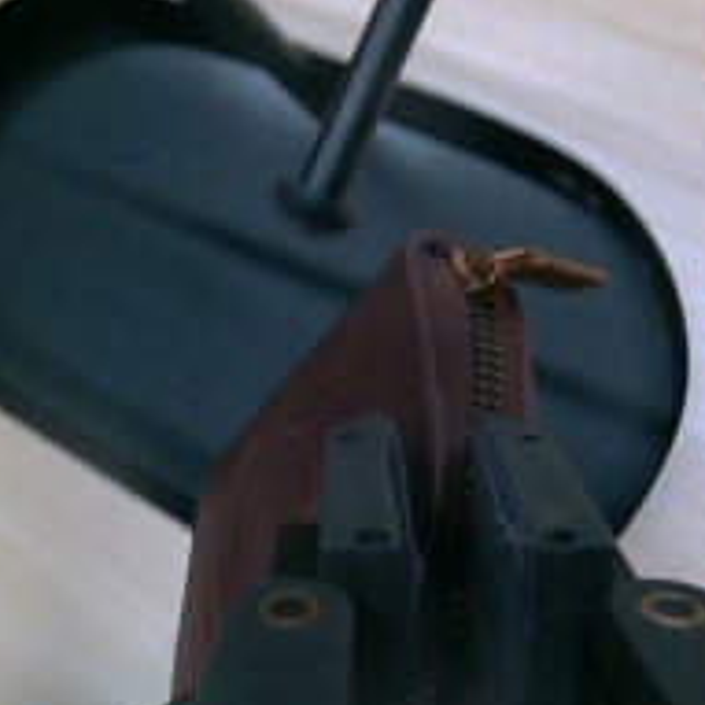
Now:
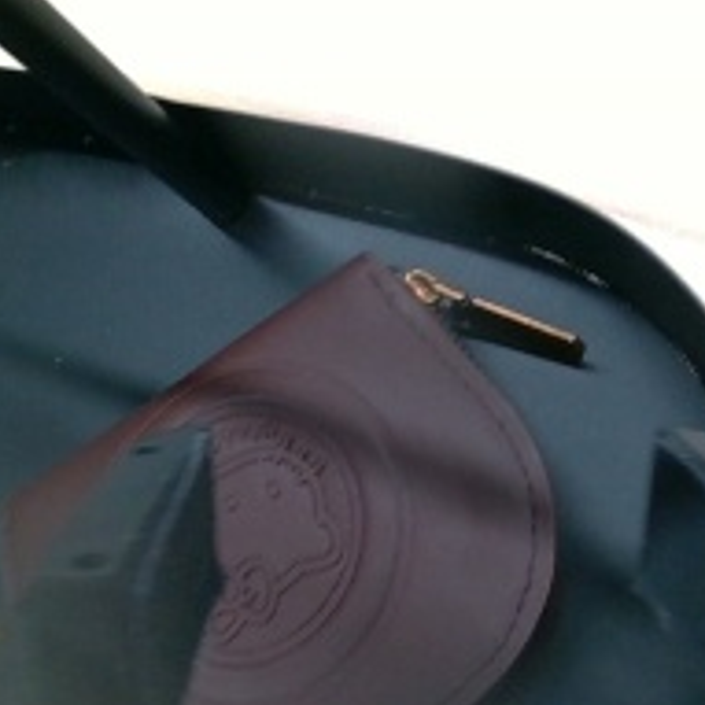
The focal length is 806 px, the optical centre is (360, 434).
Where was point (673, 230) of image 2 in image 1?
[650, 167]
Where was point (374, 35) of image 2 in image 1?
out of view
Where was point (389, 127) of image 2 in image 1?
[457, 61]
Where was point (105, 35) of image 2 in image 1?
out of view
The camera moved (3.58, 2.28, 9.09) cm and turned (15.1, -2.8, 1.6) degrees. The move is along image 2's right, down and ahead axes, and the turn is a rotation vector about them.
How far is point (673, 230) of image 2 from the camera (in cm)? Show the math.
Same point in image 1: (650, 167)
Lens distortion: small
Without the rotation = (650, 167) rotated by (-15.1, 2.8, -1.6) degrees = (675, 378)
Parallax in y = 378 − 230 = 148 px
Pixels from centre = 378 − 434 = -56 px
Depth = (focal length × move down − pixels from centre × move ahead) ÷ parallax = (806 × 2.28 − (-56) × 9.09) ÷ 148 = (1837.68 − (-509.04)) ÷ 148 = 2346.72 ÷ 148 = 15.9 cm
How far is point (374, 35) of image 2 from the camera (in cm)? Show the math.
Same point in image 1: out of view, so can't triangulate
Estimated depth ≈ 20.0 cm
